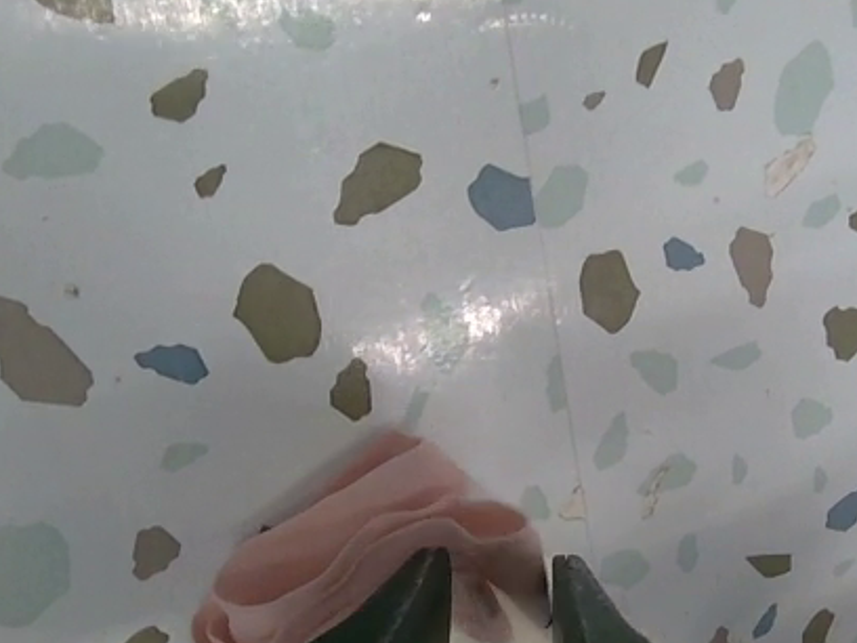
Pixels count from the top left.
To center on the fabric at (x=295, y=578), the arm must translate left.
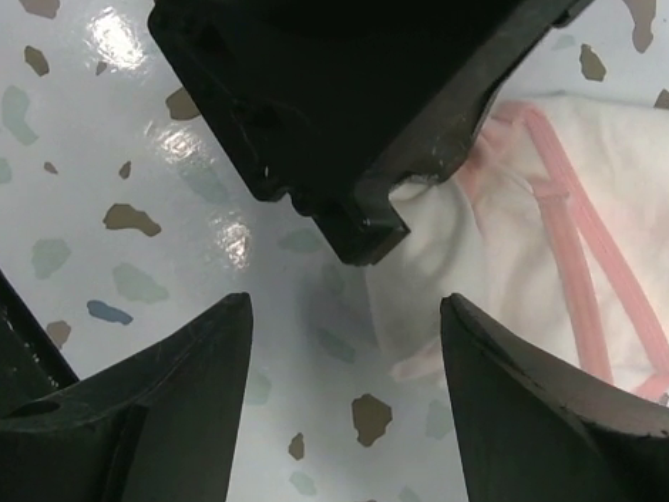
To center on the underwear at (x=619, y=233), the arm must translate right.
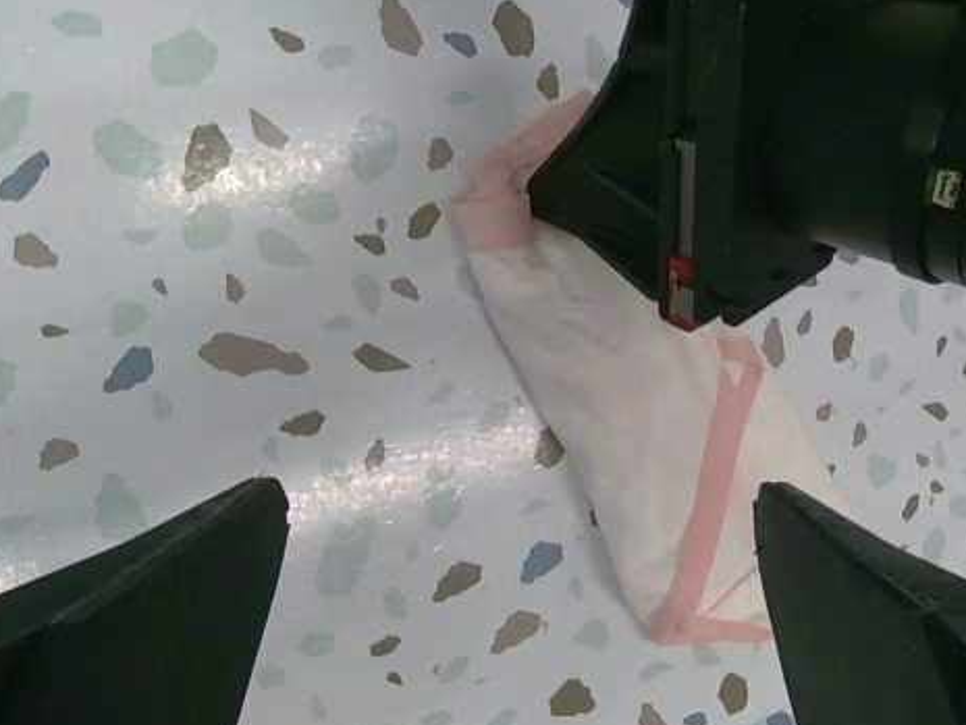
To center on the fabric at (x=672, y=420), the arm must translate right.
